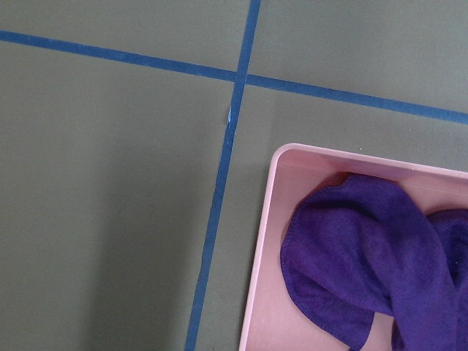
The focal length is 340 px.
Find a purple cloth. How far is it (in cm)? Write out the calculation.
Position in the image: (363, 254)
Opposite edges: (280, 259), (446, 264)
Apparent span = sqrt((446 - 280)**2 + (264 - 259)**2) = 166 px
Actual span ~ 14.7 cm
Distance from the camera = focal length * actual span / apparent span = 340 * 14.7 / 166 = 30.1 cm
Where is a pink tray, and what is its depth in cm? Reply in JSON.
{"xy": [301, 168], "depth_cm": 33.2}
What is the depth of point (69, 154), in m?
0.339
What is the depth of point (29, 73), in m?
0.340
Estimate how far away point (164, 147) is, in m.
0.337
